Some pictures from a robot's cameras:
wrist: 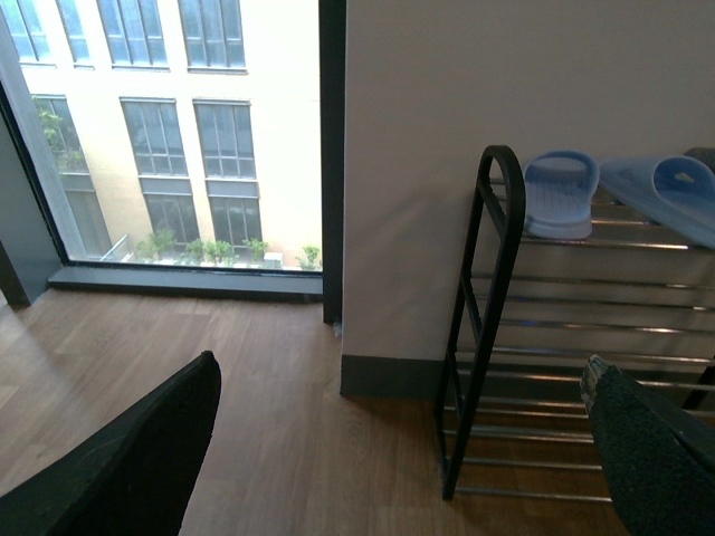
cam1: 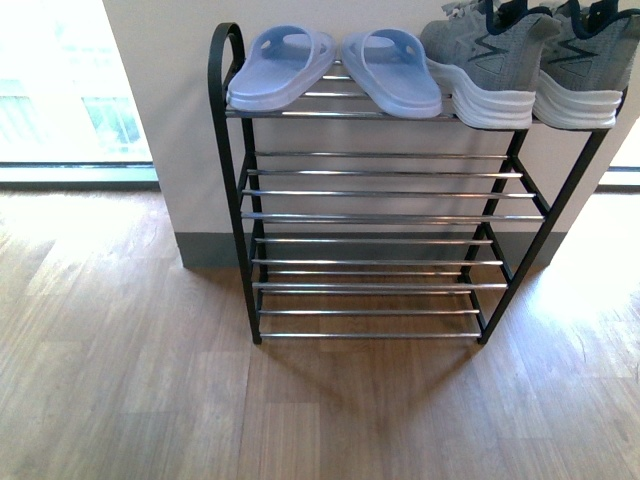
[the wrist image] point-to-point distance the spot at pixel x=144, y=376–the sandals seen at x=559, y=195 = 86.5 cm.
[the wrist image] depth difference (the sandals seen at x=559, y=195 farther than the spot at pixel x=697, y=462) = 45.6 cm.
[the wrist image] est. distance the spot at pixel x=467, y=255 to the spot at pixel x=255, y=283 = 73.8 cm.
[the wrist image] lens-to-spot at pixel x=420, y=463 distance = 77.9 cm.
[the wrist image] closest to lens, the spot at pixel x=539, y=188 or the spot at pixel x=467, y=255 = The spot at pixel x=539, y=188.
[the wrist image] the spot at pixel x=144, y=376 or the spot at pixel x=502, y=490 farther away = The spot at pixel x=144, y=376.
